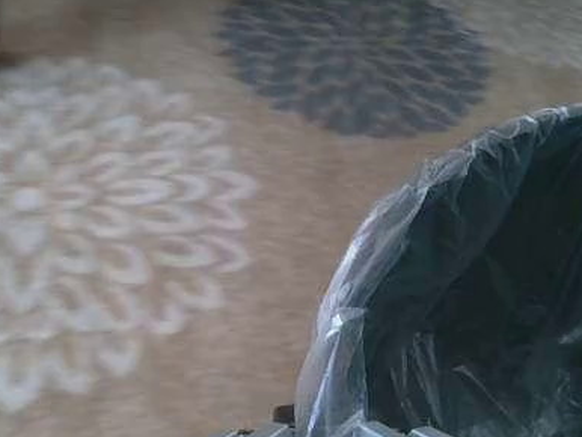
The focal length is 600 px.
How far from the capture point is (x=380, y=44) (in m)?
0.843

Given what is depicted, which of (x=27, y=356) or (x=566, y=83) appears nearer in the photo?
(x=27, y=356)

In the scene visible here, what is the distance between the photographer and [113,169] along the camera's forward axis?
2.067ft

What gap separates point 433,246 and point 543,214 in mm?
47

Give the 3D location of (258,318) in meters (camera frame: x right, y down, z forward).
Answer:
(-0.030, 0.092, 0.536)

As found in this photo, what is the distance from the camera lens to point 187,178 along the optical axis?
0.635m

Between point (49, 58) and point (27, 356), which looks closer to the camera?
point (27, 356)

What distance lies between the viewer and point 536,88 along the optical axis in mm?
825

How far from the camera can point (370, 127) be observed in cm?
72.8

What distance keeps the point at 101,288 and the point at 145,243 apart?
0.064 meters

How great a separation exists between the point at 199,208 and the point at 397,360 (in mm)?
437

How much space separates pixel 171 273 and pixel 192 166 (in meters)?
0.141

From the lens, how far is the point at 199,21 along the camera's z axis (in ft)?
2.690

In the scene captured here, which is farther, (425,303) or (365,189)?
(365,189)

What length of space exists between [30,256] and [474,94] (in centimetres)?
57.6

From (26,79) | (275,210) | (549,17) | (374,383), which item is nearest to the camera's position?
(374,383)

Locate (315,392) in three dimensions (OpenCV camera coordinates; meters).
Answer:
(0.007, 0.046, 0.153)

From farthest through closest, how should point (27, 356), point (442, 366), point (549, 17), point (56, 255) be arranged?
point (549, 17) > point (56, 255) > point (27, 356) > point (442, 366)

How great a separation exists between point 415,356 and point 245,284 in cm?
36.5

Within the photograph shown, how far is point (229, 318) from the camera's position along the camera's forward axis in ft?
1.745

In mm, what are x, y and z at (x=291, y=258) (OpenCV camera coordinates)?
(1, 40, 586)

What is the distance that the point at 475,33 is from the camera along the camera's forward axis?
2.921ft

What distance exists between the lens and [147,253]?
0.566 meters
